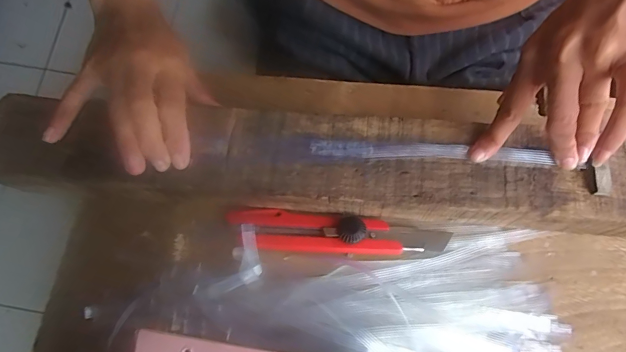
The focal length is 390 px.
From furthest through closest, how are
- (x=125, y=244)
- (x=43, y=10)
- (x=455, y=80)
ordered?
(x=43, y=10) > (x=455, y=80) > (x=125, y=244)

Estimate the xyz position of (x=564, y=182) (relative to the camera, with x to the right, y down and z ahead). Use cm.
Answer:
(17.3, 0.5, 25.7)

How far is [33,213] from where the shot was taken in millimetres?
1034

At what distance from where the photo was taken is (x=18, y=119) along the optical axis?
314 mm

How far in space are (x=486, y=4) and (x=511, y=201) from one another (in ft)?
0.669

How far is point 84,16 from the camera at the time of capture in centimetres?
119.0

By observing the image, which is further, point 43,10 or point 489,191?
point 43,10

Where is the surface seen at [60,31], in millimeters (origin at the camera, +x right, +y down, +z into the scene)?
(-688, -397, 1132)

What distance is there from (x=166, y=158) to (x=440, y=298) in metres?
0.225

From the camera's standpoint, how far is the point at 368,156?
27.7 cm

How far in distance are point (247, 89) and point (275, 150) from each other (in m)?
0.106

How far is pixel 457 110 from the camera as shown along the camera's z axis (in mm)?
332

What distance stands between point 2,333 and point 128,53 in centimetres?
115.1

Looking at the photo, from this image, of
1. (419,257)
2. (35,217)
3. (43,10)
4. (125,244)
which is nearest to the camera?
(419,257)

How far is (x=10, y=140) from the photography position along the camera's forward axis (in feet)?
1.007

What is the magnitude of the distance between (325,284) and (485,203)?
0.423ft

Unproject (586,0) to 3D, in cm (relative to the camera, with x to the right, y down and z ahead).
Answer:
(15.7, -10.1, 21.7)

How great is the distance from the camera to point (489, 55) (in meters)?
0.380

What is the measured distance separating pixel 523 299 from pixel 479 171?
0.105m

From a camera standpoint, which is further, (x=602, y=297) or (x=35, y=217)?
(x=35, y=217)

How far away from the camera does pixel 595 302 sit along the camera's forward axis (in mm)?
278

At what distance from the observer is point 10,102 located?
31.5 cm

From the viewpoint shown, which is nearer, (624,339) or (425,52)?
(624,339)
